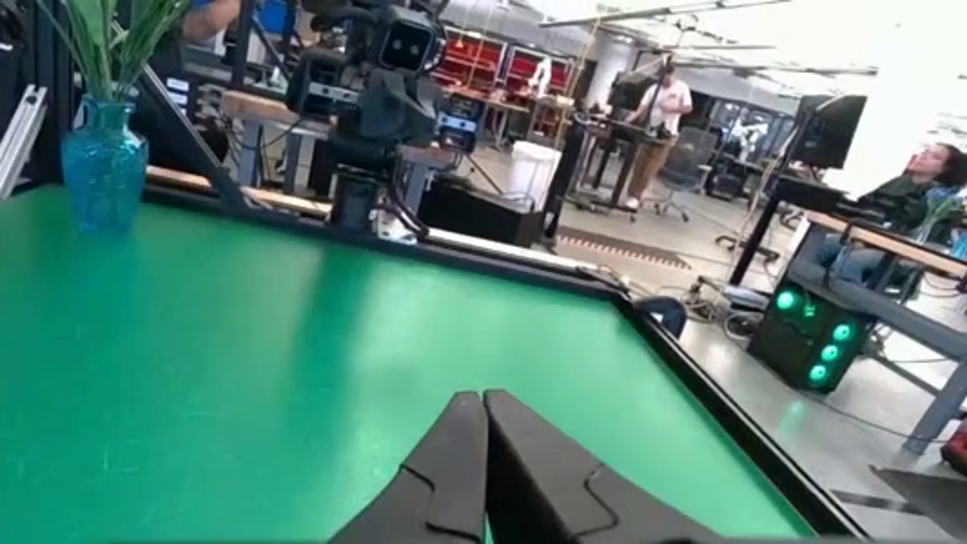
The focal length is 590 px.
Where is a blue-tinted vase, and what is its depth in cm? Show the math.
Location: (102, 151)
Edges: (99, 230), (108, 102)
Apparent size = sqrt((108 - 99)^2 + (230 - 102)^2) = 128 px
Actual size: about 12.4 cm
Distance = focal length * actual size / apparent size = 590 * 12.4 / 128 = 57.2 cm
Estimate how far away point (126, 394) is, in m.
0.360
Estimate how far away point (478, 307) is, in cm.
64.1
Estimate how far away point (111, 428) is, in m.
0.330
